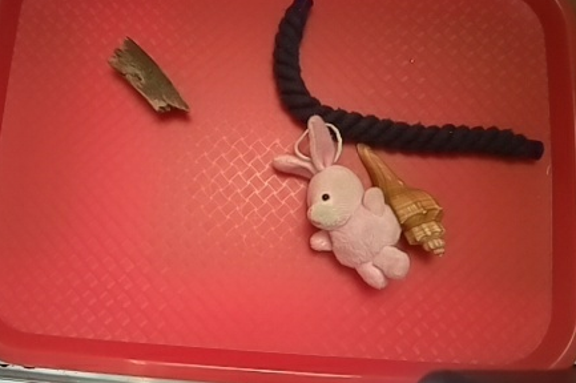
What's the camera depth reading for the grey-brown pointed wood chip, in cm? 27.8 centimeters
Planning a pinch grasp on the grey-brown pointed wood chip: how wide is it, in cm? 2.1 centimeters
